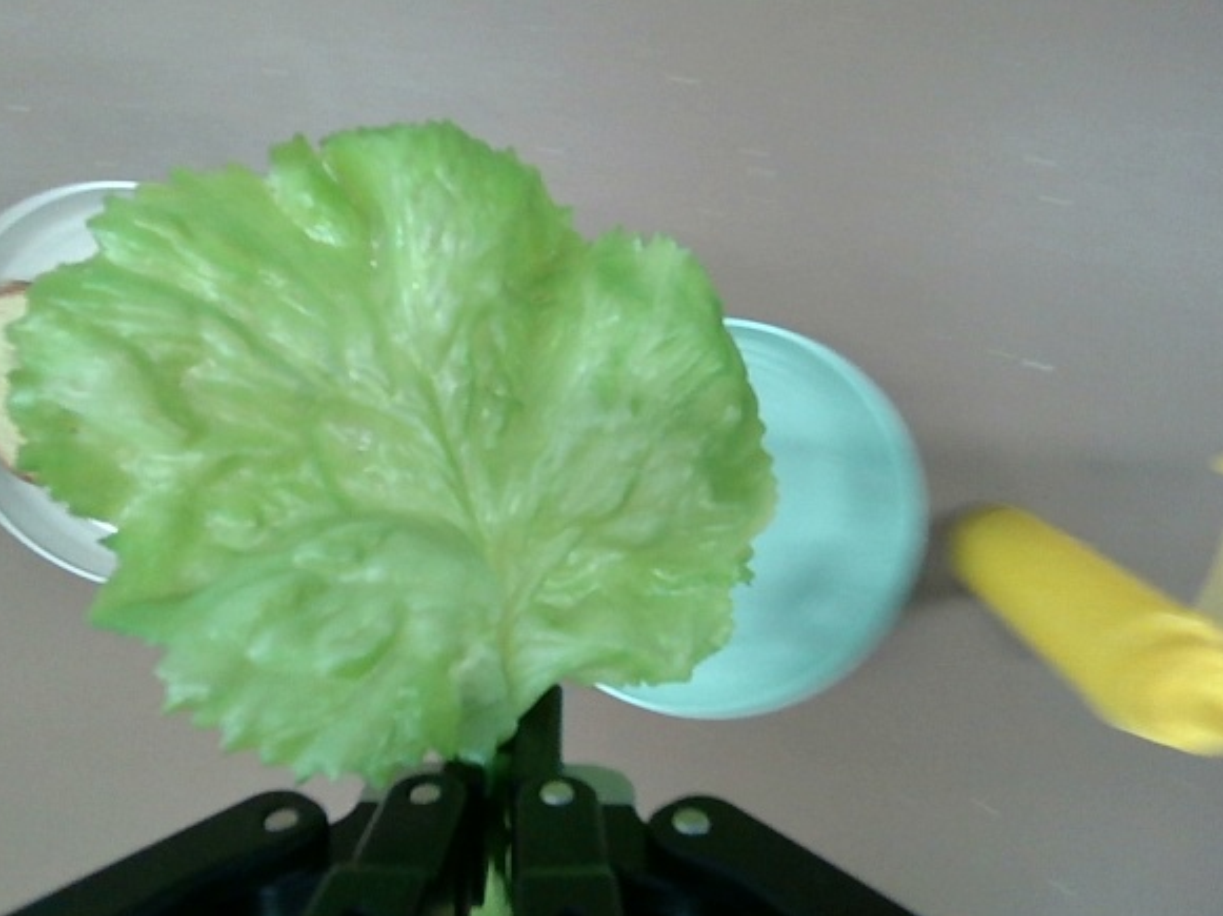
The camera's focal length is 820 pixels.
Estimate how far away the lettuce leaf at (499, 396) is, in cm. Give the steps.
True size ~ 11.6 cm
Edges: (116, 553), (718, 307)
Apparent size = sqrt((718 - 116)**2 + (553 - 307)**2) = 650 px
Distance = focal length * true size / apparent size = 820 * 11.6 / 650 = 14.6 cm
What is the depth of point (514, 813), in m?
0.114
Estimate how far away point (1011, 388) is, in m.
0.396
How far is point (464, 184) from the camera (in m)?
0.137
